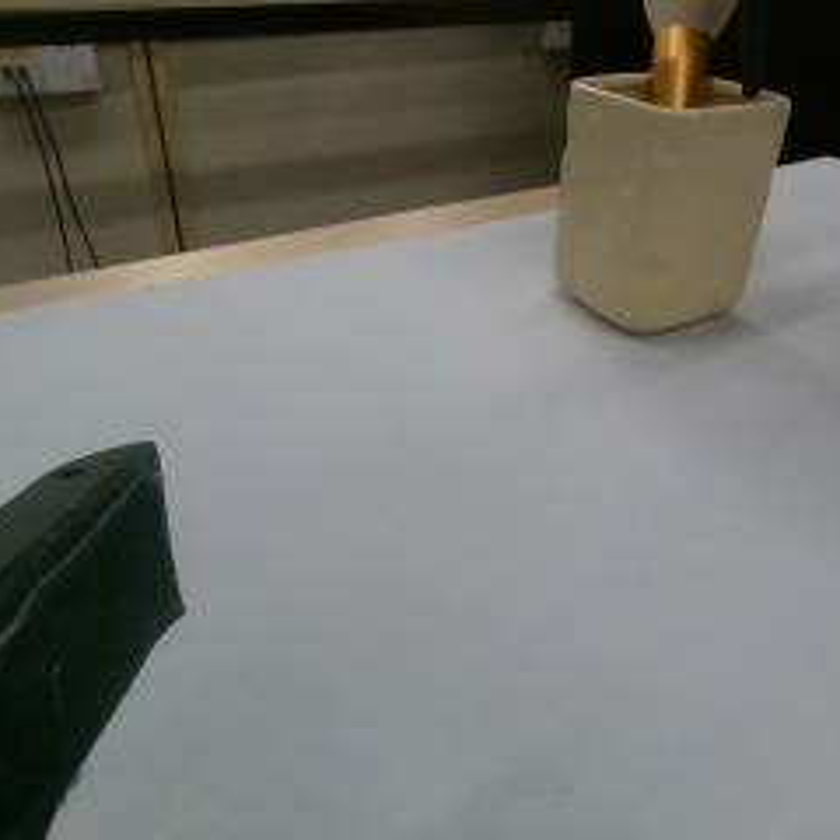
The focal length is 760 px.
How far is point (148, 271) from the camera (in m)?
0.488
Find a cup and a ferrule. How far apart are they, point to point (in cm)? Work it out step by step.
Cup: at (670, 201), depth: about 33.5 cm
Ferrule: at (677, 61), depth: about 36.6 cm
Gap across the image: about 7.8 cm
Depth gap = 36.6 - 33.5 = 3.1 cm
Straight-line distance = sqrt(gap across the image^2 + depth gap^2) = sqrt(7.8^2 + 3.1^2) = 8.4 cm
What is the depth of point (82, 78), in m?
1.275
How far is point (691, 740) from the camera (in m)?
0.195
